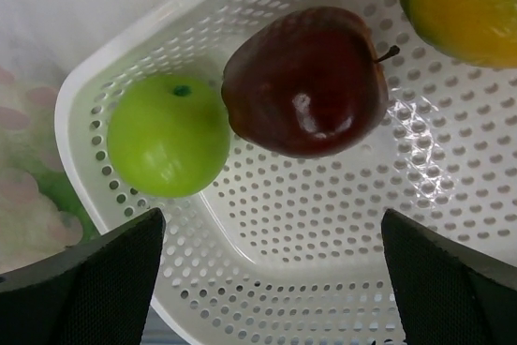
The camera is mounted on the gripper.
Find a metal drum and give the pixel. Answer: There isn't a metal drum in this view.
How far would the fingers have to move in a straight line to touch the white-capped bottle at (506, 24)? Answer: I can't spot any white-capped bottle.
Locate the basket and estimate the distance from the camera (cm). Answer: (297, 238), 30.2cm
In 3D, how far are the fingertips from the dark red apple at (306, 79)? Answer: About 6.9cm from the dark red apple at (306, 79).
